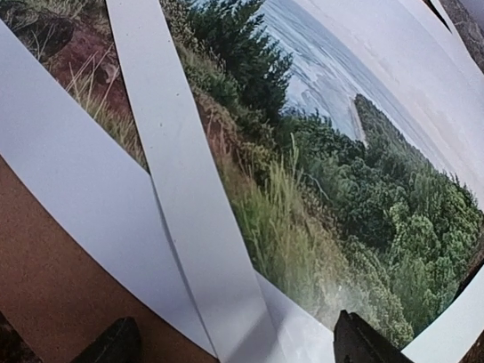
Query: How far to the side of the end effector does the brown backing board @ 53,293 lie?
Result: 65 mm to the left
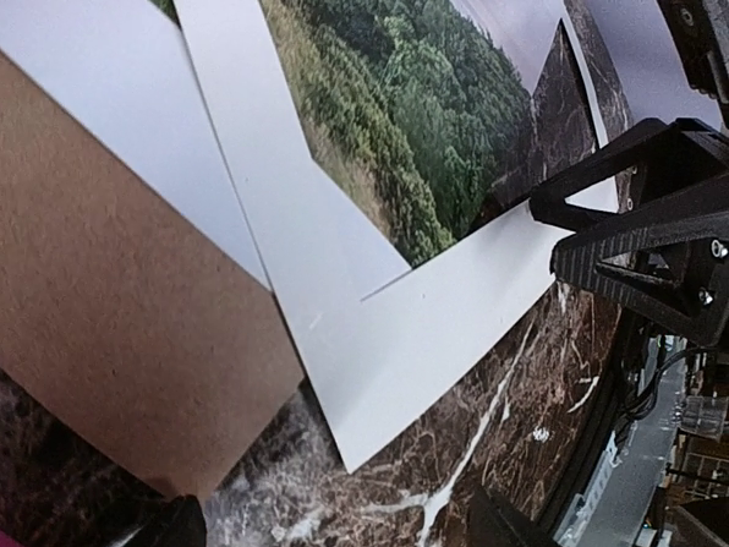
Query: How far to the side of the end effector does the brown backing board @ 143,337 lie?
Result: 46 mm to the left
